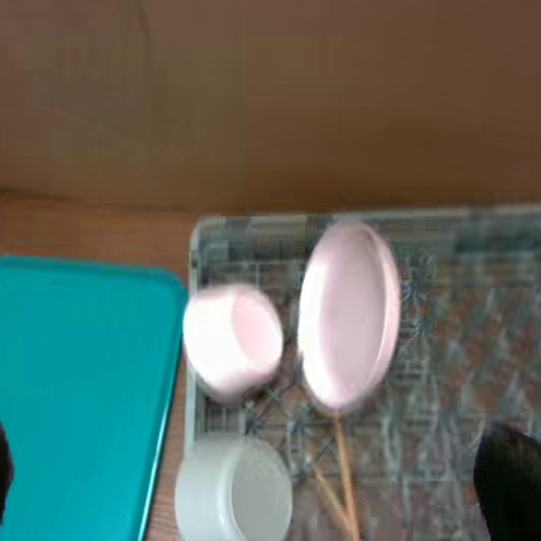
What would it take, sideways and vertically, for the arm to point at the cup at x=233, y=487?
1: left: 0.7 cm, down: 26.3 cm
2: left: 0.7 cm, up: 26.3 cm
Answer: 1
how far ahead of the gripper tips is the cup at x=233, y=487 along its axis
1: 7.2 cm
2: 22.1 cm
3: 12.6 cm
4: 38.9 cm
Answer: 2
